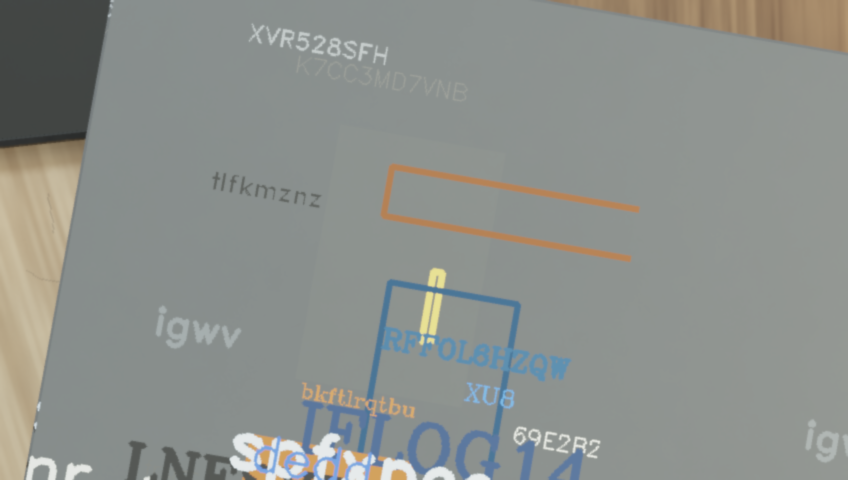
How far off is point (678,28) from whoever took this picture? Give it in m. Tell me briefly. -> Along the camera's viewing axis, point (678,28) is 0.443 m out.
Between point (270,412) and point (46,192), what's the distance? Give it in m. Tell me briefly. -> Measured in 3D, the distance from point (270,412) to point (46,192) is 0.132 m.
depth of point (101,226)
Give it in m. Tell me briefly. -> The distance between the lens and point (101,226) is 0.441 m.
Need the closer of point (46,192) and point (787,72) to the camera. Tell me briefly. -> Of point (787,72) and point (46,192), the one nearer the lens is point (787,72).
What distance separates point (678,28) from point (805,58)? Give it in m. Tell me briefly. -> Point (678,28) and point (805,58) are 0.031 m apart.
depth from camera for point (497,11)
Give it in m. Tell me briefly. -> Seen from the camera, point (497,11) lies at a depth of 0.443 m.
